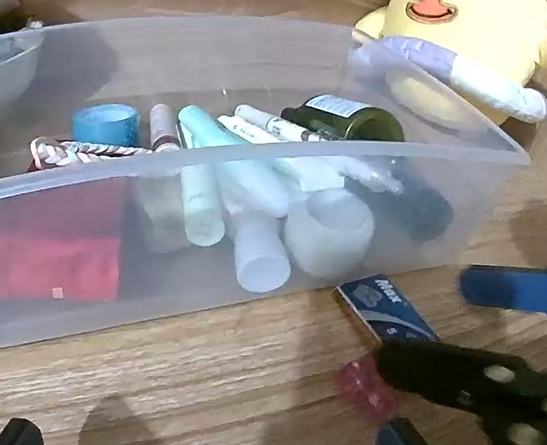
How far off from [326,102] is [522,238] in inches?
6.24

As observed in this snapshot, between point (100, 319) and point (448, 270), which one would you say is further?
point (448, 270)

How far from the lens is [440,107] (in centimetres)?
21.8

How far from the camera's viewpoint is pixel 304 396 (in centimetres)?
14.5

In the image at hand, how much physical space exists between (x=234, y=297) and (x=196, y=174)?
66mm

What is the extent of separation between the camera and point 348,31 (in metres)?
0.28

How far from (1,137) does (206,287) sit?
0.17 metres

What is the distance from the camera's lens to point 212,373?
0.477ft

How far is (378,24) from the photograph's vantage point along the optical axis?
37.6cm

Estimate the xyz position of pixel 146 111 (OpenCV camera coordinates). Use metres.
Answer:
(-0.077, -0.072, 0.257)

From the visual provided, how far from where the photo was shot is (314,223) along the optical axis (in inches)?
5.98

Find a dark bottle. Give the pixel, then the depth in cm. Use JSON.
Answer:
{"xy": [343, 121], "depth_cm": 20.6}

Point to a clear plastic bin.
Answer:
(140, 300)

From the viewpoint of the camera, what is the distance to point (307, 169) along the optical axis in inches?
5.17

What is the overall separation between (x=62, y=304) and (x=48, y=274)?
0.055 feet

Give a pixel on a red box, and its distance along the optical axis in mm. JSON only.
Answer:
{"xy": [48, 258], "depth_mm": 113}

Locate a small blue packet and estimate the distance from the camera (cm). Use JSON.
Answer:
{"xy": [389, 314], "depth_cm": 17.1}

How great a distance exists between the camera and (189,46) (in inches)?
9.48

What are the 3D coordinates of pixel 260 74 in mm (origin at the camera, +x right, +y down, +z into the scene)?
(-6, -97, 273)

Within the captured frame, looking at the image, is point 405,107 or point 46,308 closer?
point 46,308

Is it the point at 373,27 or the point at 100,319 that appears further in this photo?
the point at 373,27
